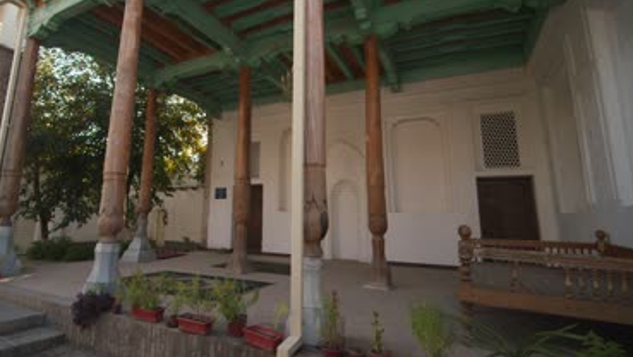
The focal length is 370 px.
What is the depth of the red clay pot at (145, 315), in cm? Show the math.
Opposite edges: (131, 314), (163, 314)
True size ≈ 35.3 cm
Size in the image = 163 - 131 = 32 px
Depth = focal length × true size / size in the image = 370 × 35.3 / 32 = 408.2 cm
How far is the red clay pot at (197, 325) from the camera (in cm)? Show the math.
Opposite edges: (176, 321), (212, 326)
True size ≈ 35.7 cm
Size in the image = √((212 - 176)² + (326 - 321)²) = 36 px
Depth = focal length × true size / size in the image = 370 × 35.7 / 36 = 366.9 cm
